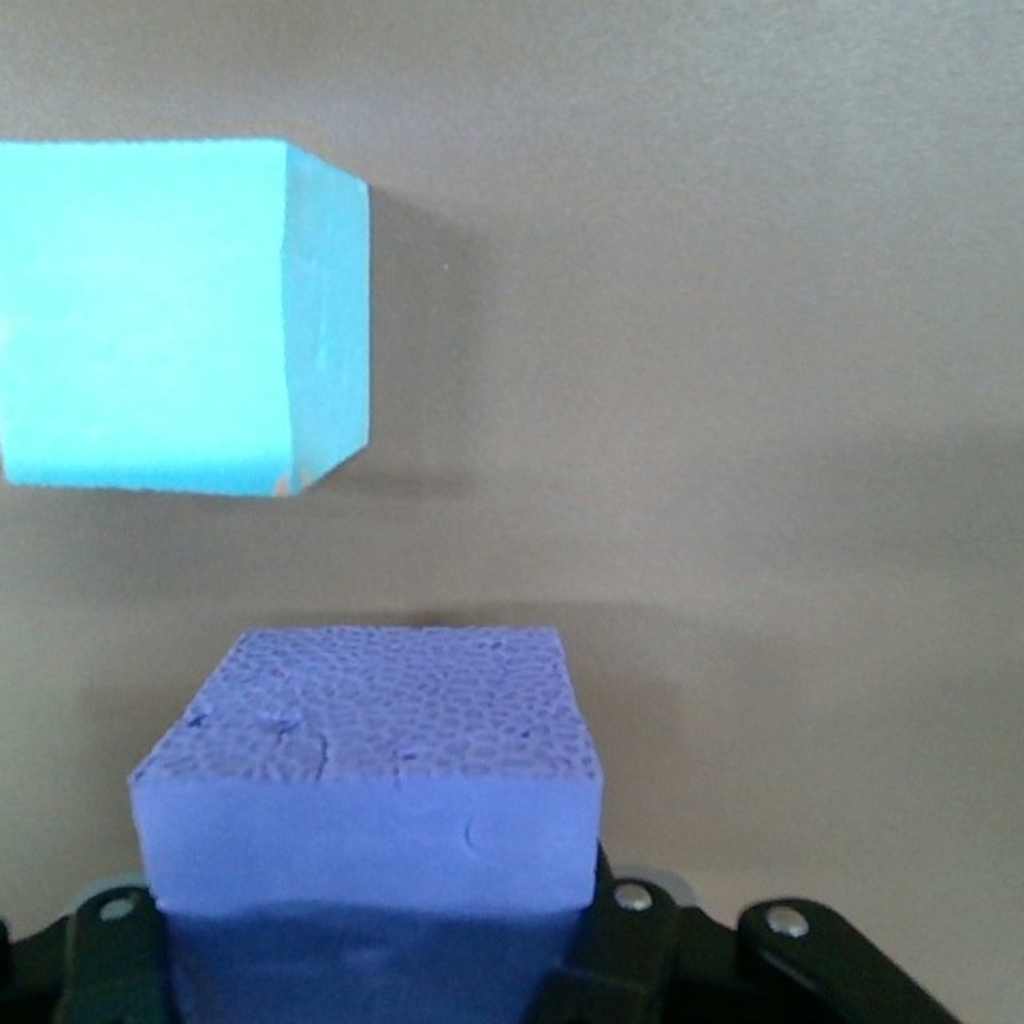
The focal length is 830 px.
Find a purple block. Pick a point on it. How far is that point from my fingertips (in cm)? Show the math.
Where the fingertips would meet: pixel (399, 816), depth ≈ 16.4 cm
Purple block: pixel (359, 788), depth ≈ 10.8 cm
Forward = object depth - fingertip depth = 10.8 - 16.4 = -5.6 cm
Right of the fingertips ≈ -0.1 cm
Down from the fingertips ≈ -2.4 cm
Distance = √(forward² + right² + down²) = √((-5.6)² + (-0.1)² + (-2.4)²) = 6.1 cm
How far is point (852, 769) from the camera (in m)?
0.203
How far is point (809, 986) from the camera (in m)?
0.093
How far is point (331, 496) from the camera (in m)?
0.200
